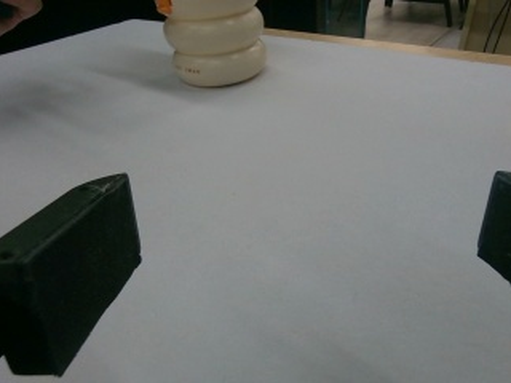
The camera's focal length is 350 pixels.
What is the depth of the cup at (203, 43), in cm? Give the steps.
Physical size ≈ 9.4 cm
Edges: (170, 43), (262, 43)
Size in the image = 262 - 170 = 92 px
Distance from the camera = focal length × physical size / size in the image = 350 × 9.4 / 92 = 35.8 cm
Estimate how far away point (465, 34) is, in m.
1.351
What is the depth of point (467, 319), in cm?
14.4
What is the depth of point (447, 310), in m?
0.148
